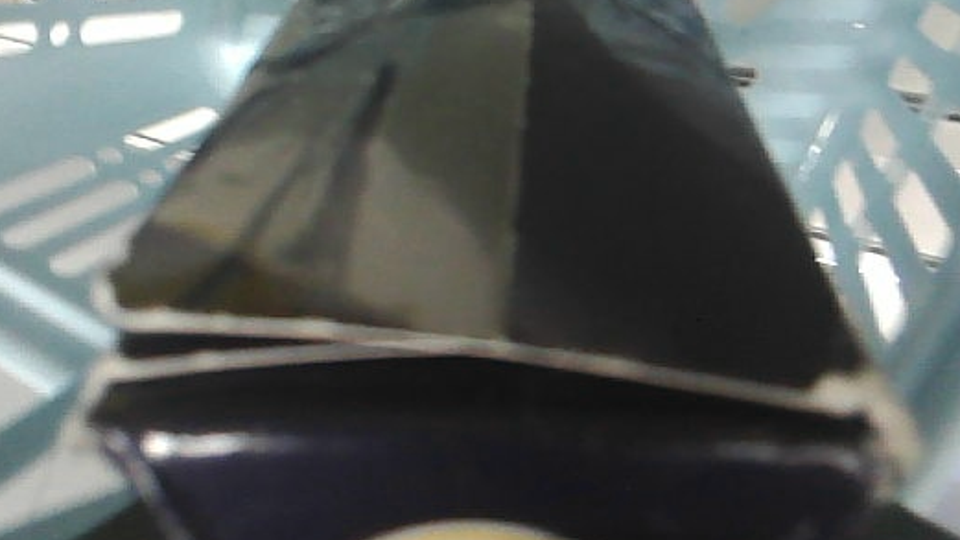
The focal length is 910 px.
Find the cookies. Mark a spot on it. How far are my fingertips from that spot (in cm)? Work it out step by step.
Where the fingertips would meet: at (493, 363), depth ≈ 12.0 cm
Cookies: at (491, 131), depth ≈ 7.9 cm
Ahead = object depth − fingertip depth = 7.9 − 12.0 = -4.1 cm
Right of the fingertips ≈ 0.0 cm
Down from the fingertips ≈ -3.0 cm
Total distance = √(ahead² + right² + down²) = √((-4.1)² + 0.0² + (-3.0)²) = 5.1 cm
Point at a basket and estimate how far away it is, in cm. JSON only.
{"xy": [69, 21], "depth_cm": 28.1}
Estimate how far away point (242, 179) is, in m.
0.077
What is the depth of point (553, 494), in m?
0.060
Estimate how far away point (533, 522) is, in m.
0.061
